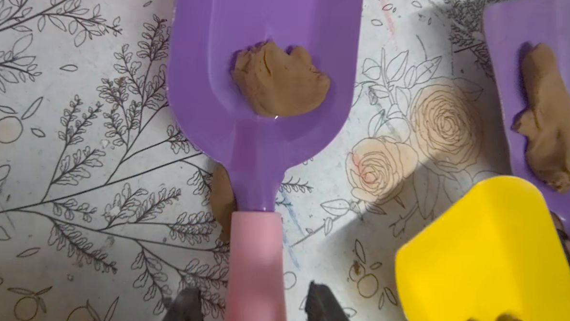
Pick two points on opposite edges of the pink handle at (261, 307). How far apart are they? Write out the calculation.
Actual size: about 1.6 cm
Opposite edges: (227, 307), (285, 307)
Size in the image = 285 - 227 = 58 px
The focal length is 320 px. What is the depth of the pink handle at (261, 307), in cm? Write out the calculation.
Distance from the camera = focal length * actual size / size in the image = 320 * 1.6 / 58 = 8.8 cm
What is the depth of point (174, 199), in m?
0.118
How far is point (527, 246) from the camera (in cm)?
12.3
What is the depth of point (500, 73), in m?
0.142
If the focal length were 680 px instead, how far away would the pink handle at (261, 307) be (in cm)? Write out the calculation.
Distance from the camera = focal length * actual size / size in the image = 680 * 1.6 / 58 = 18.8 cm
